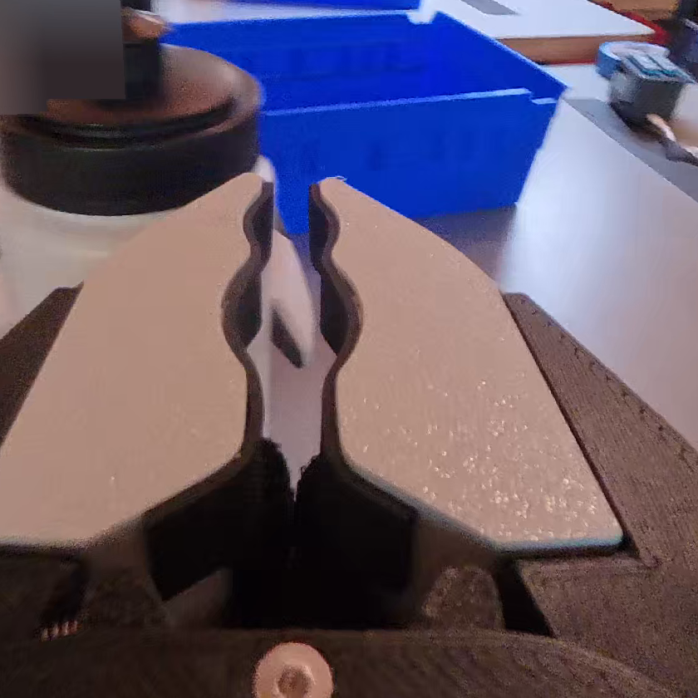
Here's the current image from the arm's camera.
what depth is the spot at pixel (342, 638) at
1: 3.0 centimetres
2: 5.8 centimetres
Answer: 2
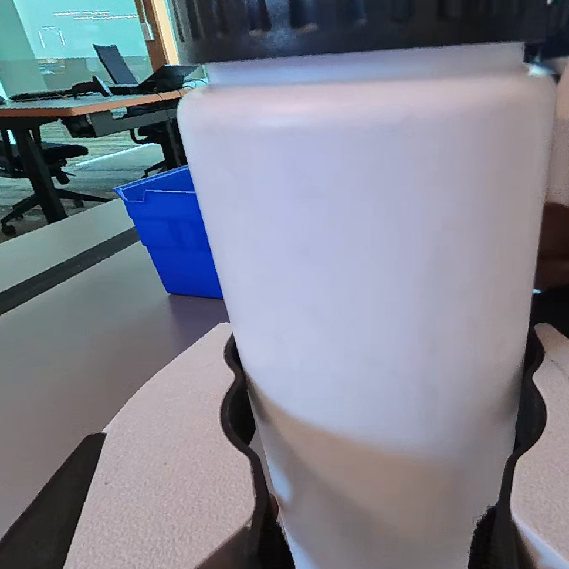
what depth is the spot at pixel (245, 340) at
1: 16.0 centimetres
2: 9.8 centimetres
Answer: 2
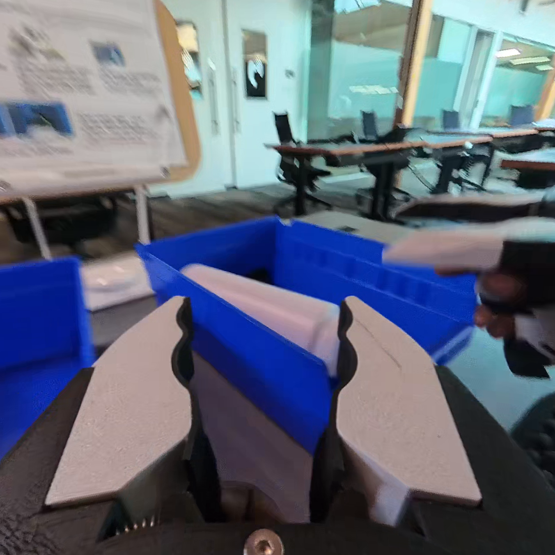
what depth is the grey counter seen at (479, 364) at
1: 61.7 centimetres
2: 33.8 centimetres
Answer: 2
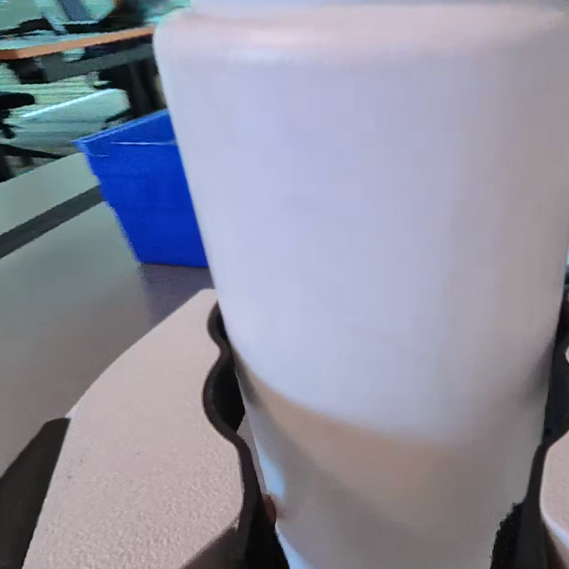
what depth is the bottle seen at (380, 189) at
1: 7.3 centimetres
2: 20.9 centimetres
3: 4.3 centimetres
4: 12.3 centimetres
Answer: 1
